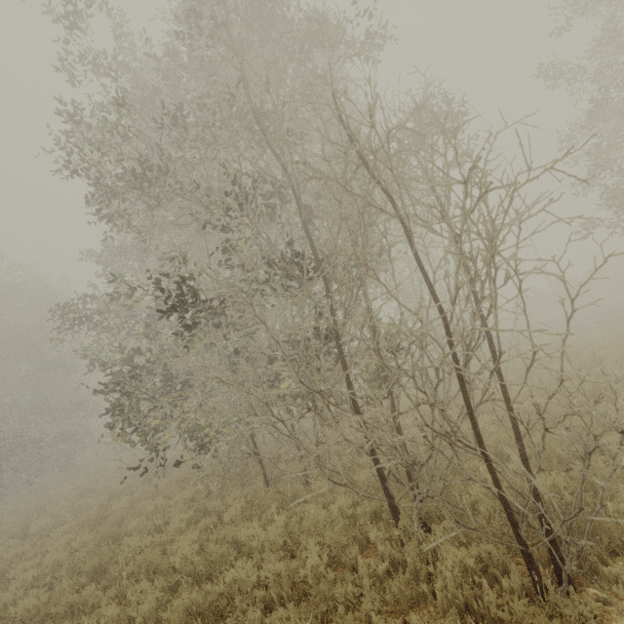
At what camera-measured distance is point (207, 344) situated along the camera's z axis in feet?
31.3

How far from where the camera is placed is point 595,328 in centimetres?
1468

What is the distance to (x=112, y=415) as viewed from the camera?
8.54 meters

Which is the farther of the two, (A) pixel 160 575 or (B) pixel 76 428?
(B) pixel 76 428

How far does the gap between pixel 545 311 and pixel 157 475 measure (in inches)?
1278

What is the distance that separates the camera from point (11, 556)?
9.20m

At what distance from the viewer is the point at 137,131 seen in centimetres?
702

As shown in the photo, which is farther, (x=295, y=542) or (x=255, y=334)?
(x=255, y=334)

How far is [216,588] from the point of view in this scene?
4.87 meters

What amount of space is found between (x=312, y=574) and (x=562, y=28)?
18935mm

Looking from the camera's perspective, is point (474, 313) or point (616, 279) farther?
point (616, 279)

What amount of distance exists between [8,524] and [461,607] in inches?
714

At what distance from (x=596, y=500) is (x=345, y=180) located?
6.40 metres

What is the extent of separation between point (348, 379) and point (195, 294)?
117 inches

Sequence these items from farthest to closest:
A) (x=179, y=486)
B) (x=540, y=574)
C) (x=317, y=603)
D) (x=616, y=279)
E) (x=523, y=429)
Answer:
(x=616, y=279)
(x=179, y=486)
(x=523, y=429)
(x=317, y=603)
(x=540, y=574)

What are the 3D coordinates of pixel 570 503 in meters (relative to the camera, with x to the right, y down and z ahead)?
(3.97, 2.94, 4.78)

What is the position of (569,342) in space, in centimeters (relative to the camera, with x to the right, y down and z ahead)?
(1145, 136, 1385)

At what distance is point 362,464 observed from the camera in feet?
26.9

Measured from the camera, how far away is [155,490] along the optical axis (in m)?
11.5

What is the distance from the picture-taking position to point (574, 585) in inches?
146

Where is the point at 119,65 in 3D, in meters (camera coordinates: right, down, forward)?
(-5.55, -7.10, 8.99)

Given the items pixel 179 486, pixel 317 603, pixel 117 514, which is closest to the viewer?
pixel 317 603

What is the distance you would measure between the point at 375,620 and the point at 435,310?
16446 mm
